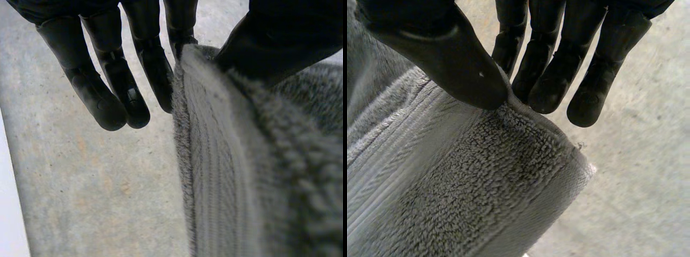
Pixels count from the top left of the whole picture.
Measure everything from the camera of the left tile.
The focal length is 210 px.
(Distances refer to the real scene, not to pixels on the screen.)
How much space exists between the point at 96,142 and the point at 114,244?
0.329 metres

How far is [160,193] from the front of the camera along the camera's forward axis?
689 millimetres

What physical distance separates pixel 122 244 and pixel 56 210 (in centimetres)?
23.4

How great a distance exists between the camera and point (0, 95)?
28.68 inches

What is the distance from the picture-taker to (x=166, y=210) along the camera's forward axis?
2.227 ft

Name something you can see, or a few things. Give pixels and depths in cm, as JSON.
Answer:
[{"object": "grey concrete wall", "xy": [81, 187], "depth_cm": 67.6}]

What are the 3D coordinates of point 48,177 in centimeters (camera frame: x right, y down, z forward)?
(-40.0, 15.5, 67.6)

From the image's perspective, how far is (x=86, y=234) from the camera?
2.119ft

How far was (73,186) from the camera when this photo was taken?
2.216ft

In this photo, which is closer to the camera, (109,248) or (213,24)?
(109,248)

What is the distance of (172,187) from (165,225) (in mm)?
124

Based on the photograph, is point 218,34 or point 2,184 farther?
point 218,34

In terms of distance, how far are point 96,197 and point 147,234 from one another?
0.198 m

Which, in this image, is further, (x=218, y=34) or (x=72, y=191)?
(x=218, y=34)

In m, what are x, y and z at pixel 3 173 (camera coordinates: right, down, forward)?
(-0.520, 0.133, 0.643)

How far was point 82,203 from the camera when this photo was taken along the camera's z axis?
66.6 centimetres

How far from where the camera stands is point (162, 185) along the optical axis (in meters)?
0.695

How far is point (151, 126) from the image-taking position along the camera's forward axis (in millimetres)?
738
